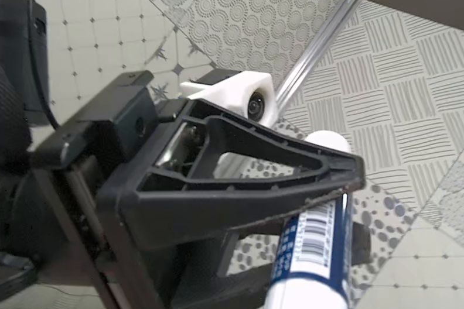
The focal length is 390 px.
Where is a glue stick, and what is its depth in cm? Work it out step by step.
Position in the image: (308, 294)
Opposite edges: (271, 278), (349, 294)
Size in the image = sqrt((349 - 271)^2 + (294 - 278)^2) = 80 px
Actual size ≈ 2.2 cm
Depth = focal length * actual size / size in the image = 390 * 2.2 / 80 = 10.7 cm
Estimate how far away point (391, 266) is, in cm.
65.5
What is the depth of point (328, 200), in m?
0.130
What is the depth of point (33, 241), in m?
0.150
